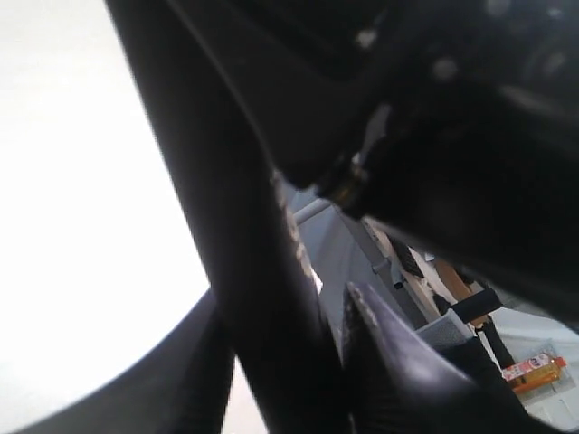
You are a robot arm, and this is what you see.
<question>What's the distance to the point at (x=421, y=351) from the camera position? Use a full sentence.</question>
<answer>The z-distance from the camera to the point at (x=421, y=351) is 84 mm.</answer>
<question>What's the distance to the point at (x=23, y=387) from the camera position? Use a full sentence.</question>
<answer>The z-distance from the camera to the point at (x=23, y=387) is 271 mm.</answer>
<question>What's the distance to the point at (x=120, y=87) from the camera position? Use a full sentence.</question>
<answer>The z-distance from the camera to the point at (x=120, y=87) is 563 mm.</answer>
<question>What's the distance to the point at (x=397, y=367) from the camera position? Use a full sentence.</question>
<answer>The z-distance from the camera to the point at (x=397, y=367) is 77 mm.</answer>
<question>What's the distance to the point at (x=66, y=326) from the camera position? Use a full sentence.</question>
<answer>The z-distance from the camera to the point at (x=66, y=326) is 317 mm.</answer>
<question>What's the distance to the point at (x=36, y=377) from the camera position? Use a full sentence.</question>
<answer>The z-distance from the camera to the point at (x=36, y=377) is 281 mm.</answer>
